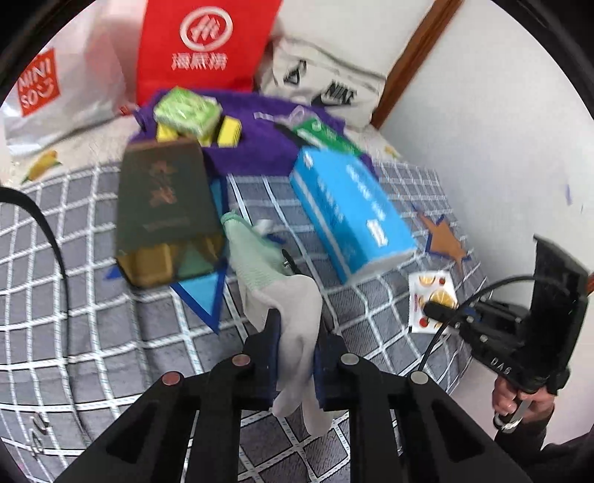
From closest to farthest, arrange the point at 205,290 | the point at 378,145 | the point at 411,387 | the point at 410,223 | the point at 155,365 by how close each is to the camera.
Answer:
the point at 411,387 → the point at 155,365 → the point at 205,290 → the point at 410,223 → the point at 378,145

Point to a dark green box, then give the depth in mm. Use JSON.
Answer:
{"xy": [163, 200], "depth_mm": 137}

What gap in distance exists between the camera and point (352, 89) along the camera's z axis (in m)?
0.407

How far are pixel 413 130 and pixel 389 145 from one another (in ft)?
0.559

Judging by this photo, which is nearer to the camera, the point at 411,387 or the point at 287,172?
the point at 411,387

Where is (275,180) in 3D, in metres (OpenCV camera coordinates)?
(-0.023, -0.101, 0.282)

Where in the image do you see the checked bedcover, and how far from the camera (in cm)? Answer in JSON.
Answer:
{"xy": [111, 315], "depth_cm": 13.4}

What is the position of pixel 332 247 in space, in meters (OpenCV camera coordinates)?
(0.041, -0.011, 0.234)

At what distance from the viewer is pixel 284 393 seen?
0.297 ft

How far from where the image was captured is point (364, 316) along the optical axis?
22.2 cm

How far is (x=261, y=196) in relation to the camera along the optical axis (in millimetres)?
258

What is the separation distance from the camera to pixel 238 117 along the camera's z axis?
33.4 cm

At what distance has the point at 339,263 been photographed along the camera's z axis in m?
0.230

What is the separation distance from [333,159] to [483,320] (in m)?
0.242

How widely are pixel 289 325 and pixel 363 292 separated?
6.08 inches

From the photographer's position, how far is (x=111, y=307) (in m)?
0.137

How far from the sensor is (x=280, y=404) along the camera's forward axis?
9.3cm

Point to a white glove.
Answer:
(286, 297)

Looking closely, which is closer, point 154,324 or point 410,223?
point 154,324

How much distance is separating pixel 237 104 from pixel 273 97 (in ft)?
0.244
